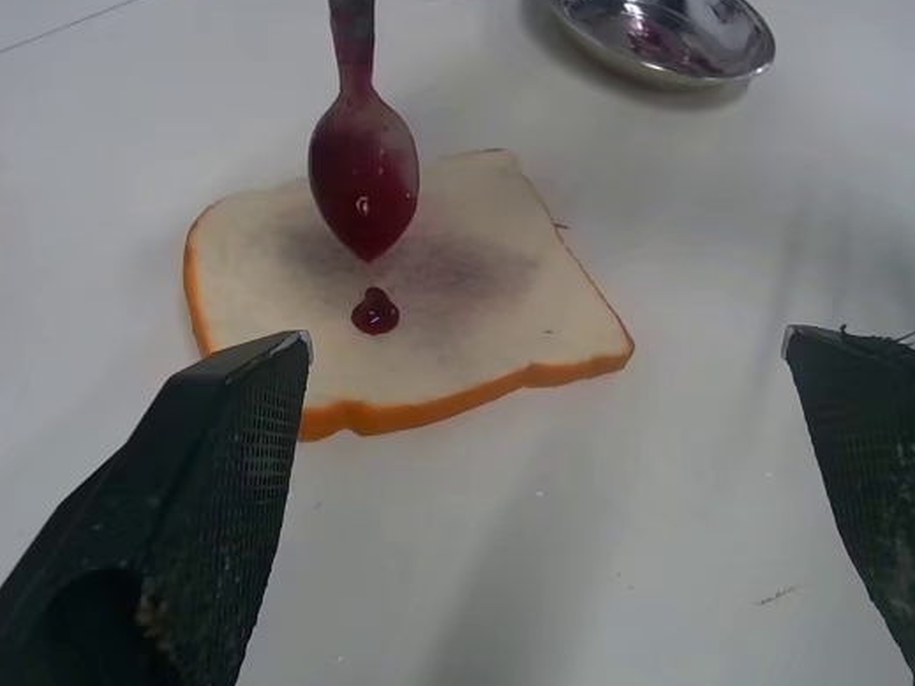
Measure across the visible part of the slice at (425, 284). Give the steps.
Real span ~ 13.1 cm
Opposite edges: (197, 342), (566, 250)
Apparent span = sqrt((566 - 197)**2 + (342 - 250)**2) = 380 px
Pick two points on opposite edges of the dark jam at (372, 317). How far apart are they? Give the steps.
Real span ~ 1.4 cm
Opposite edges: (360, 330), (390, 300)
Apparent span = sqrt((390 - 360)**2 + (330 - 300)**2) = 42 px
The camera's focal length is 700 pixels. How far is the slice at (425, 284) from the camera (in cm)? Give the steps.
Depth = focal length * real span / apparent span = 700 * 13.1 / 380 = 24.1 cm
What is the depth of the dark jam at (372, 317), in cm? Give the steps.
Depth = focal length * real span / apparent span = 700 * 1.4 / 42 = 23.3 cm
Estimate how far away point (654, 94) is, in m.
0.373
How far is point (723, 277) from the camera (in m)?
0.291
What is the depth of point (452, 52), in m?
0.352
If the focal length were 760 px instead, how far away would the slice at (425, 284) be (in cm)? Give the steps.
Depth = focal length * real span / apparent span = 760 * 13.1 / 380 = 26.2 cm
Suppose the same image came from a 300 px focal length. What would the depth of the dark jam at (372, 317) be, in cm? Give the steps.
Depth = focal length * real span / apparent span = 300 * 1.4 / 42 = 10.0 cm
